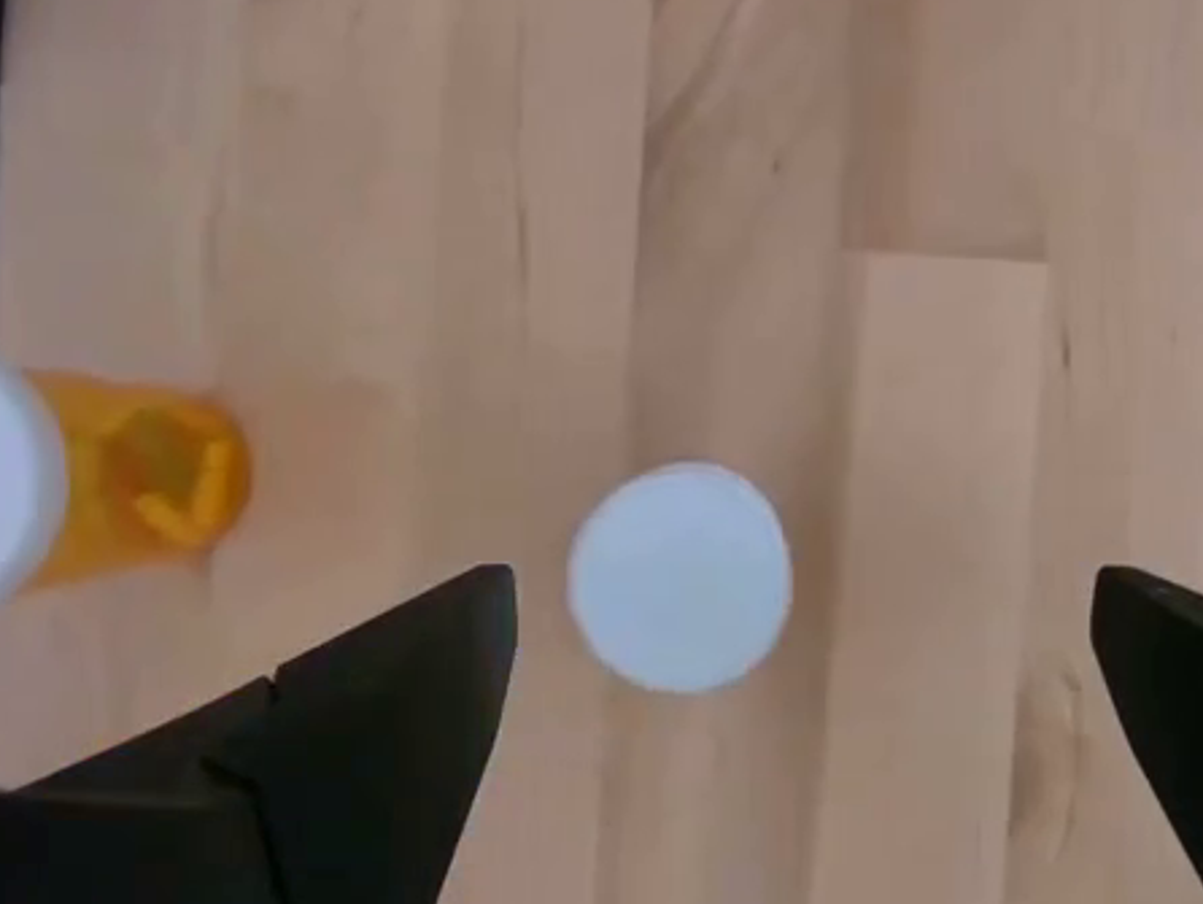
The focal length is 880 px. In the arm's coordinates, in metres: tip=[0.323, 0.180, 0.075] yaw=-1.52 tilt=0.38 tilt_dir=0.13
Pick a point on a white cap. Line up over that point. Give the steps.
White cap: at (39, 484)
Where the gripper would land: (809, 577)
Offset right in the image ≈ -0.118 m
Offset up in the image ≈ 0.013 m
Image right, in the arm's axes = (cos(yaw), sin(yaw)) = (cos(-1.52), sin(-1.52)) = (0.051, -0.999)
Image up, in the arm's axes = (-sin(yaw), cos(yaw)) = (0.999, 0.051)
Move = offset right × image right + offset up × image up = -0.118 × (0.051, -0.999) + 0.013 × (0.999, 0.051) = (0.007, 0.119) m
Goal = tip + move = (0.323, 0.180) + (0.007, 0.119) = (0.330, 0.299) m
Distance to move = √(0.007² + 0.119²) = 0.119 m
Lined up before moving (within 0.02 m)? 0.119 ≥ 0.02, so no
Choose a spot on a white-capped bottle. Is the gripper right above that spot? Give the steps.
White-capped bottle: at (681, 576)
Where the gripper would land: (809, 577)
Offset right in the image ≈ -0.019 m
Offset up in the image ≈ 0.000 m
Image right, in the arm's axes = (cos(yaw), sin(yaw)) = (cos(-1.52), sin(-1.52)) = (0.051, -0.999)
Image up, in the arm's axes = (-sin(yaw), cos(yaw)) = (0.999, 0.051)
Move = offset right × image right + offset up × image up = -0.019 × (0.051, -0.999) + 0.000 × (0.999, 0.051) = (-0.001, 0.019) m
Goal = tip + move = (0.323, 0.180) + (-0.001, 0.019) = (0.322, 0.199) m
Distance to move = √((-0.001)² + 0.019²) = 0.019 m
Lined up (within 0.02 m)? 0.019 < 0.02, so yes
